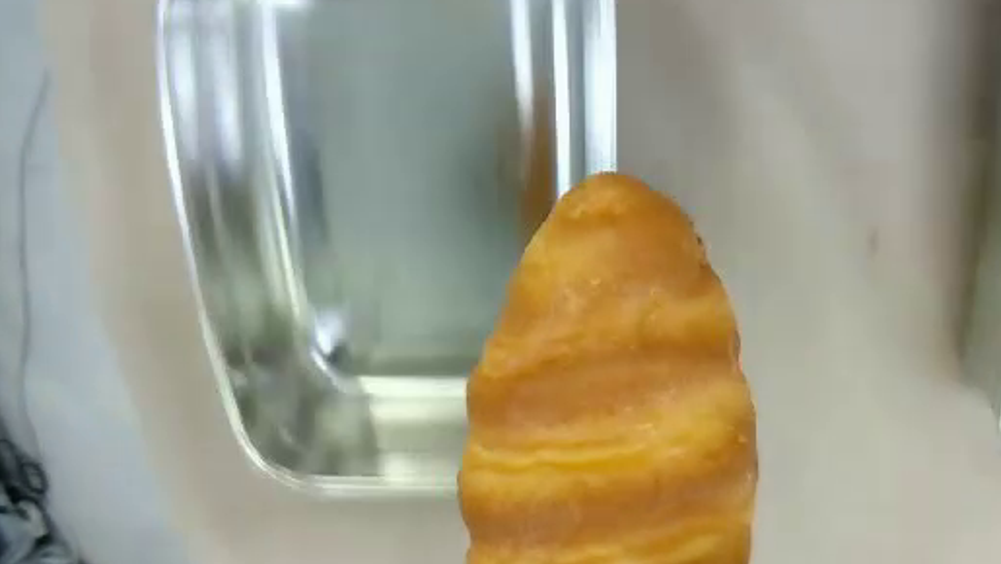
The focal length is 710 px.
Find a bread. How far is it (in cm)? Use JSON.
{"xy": [609, 471], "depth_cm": 10.4}
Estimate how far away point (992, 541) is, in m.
0.325
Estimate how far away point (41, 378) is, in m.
1.317
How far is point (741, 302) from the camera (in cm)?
26.4
